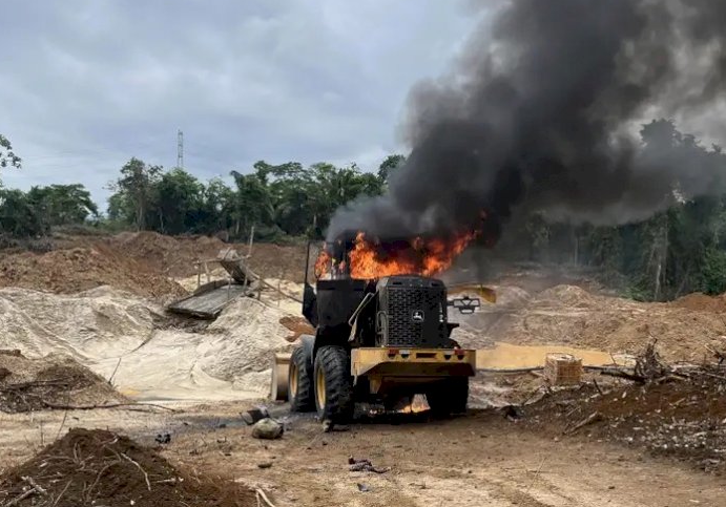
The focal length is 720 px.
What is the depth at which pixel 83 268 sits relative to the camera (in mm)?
32010

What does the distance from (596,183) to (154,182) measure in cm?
4317

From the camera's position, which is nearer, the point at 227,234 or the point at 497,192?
the point at 497,192

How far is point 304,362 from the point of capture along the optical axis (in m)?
12.4

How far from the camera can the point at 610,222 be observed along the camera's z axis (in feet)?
53.1

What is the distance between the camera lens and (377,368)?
10084 millimetres

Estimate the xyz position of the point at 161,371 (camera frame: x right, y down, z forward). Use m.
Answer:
(-5.48, 3.20, 19.70)

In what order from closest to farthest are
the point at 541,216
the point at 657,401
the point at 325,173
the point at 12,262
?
the point at 657,401
the point at 541,216
the point at 12,262
the point at 325,173

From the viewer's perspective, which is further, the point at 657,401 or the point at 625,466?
the point at 657,401

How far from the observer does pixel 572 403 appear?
10.4 m

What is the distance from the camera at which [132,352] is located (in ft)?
73.3

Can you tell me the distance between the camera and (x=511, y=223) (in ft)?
48.7

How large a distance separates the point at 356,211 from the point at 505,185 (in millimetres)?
2963

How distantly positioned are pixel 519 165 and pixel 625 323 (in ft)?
35.3

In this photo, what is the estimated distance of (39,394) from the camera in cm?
1351

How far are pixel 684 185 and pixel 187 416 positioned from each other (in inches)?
470

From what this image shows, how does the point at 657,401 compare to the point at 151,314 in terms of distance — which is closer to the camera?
the point at 657,401

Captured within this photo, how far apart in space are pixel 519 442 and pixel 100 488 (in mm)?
5484

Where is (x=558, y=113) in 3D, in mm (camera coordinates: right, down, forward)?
(3629, -2595, 13317)

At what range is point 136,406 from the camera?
13769 millimetres

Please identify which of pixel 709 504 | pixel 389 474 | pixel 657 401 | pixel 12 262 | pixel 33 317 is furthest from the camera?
pixel 12 262

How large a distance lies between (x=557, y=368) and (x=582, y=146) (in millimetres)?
4180

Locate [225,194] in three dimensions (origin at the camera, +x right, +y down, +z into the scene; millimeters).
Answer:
(-10358, -4432, 54391)
